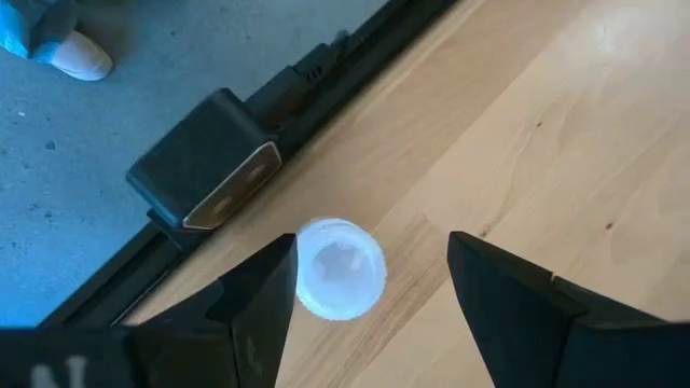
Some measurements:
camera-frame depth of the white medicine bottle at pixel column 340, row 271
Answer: 116 millimetres
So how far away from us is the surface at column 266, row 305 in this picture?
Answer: 74 millimetres
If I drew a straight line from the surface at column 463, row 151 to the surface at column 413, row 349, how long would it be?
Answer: 105 millimetres
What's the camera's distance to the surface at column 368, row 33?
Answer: 180 millimetres
